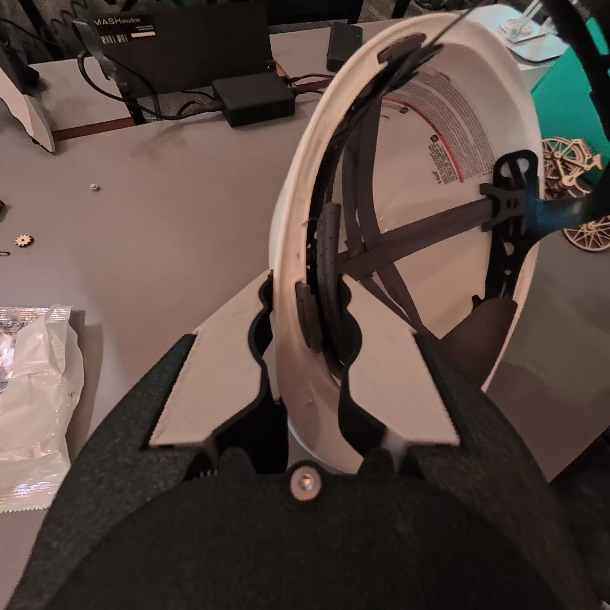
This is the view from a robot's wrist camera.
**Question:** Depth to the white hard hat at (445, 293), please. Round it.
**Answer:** 24 cm

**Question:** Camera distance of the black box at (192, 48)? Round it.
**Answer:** 43 cm

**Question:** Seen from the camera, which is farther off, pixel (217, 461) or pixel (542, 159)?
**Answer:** Pixel (542, 159)

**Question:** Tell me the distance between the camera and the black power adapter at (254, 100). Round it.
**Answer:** 39 cm

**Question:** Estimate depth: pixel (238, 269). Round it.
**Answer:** 30 cm

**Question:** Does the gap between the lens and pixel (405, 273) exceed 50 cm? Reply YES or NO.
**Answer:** NO

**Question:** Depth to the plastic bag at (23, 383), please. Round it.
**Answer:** 21 cm

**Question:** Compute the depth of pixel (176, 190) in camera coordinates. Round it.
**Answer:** 34 cm

